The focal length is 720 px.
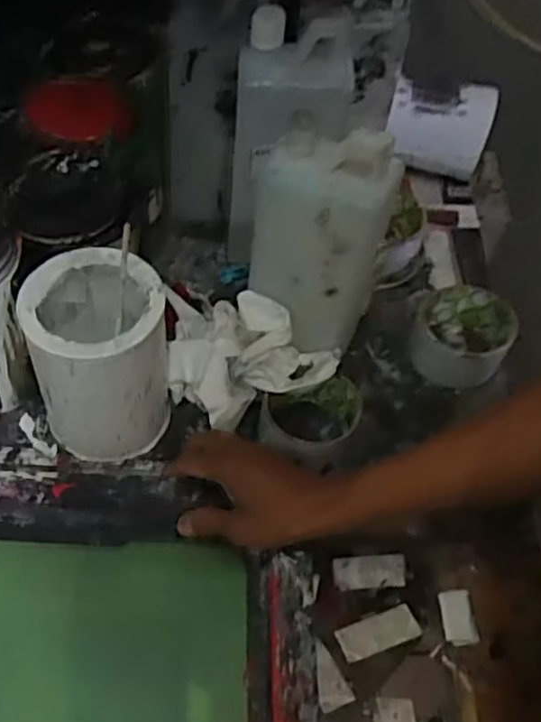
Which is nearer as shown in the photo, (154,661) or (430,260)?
(154,661)

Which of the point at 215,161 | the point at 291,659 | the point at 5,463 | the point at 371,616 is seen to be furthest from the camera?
the point at 215,161

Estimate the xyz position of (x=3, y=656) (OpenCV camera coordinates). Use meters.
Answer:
(-0.199, 0.220, 0.486)

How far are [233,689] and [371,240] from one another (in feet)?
1.15

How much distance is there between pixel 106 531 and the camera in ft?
1.86

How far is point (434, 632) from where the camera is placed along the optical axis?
54.7 cm

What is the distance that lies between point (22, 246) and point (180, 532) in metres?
0.26

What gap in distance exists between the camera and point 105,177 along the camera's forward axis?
24.19 inches

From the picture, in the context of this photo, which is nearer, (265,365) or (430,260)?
(265,365)

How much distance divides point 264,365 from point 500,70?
48.3 cm

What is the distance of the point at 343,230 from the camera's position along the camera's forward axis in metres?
0.57

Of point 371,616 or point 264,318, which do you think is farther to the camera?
point 264,318

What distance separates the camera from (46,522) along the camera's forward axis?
562 mm

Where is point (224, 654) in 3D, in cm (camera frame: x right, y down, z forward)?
(-3.2, 22.1, 51.4)

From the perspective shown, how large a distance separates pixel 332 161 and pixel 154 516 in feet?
0.97

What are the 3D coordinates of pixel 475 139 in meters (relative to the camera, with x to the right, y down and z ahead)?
(0.205, -0.219, 0.849)

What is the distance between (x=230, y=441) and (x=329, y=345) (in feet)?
0.46

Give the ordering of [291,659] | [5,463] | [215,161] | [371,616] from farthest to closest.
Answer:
1. [215,161]
2. [5,463]
3. [371,616]
4. [291,659]

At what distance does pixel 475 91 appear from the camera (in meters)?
0.83

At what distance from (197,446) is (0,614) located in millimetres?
202

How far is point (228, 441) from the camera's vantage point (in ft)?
1.84

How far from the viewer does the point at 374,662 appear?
0.53 m

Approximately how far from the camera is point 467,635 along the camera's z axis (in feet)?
1.78
